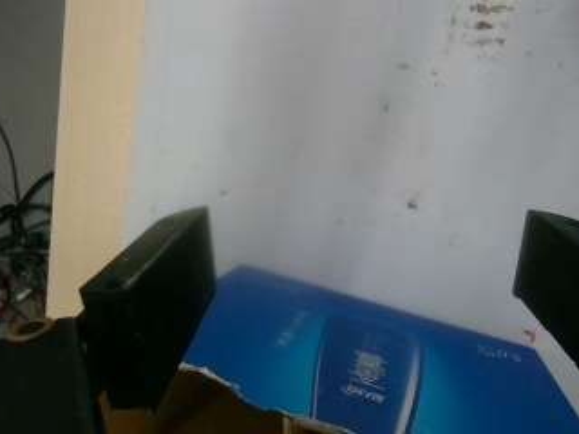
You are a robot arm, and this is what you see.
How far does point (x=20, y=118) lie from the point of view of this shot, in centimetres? 120.8 cm.
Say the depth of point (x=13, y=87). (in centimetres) 119.8 cm.
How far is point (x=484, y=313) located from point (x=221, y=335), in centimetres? 20.1 cm.
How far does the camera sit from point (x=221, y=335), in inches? 8.7 in.
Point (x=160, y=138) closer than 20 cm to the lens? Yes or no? No.
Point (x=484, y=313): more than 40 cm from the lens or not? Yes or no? No.
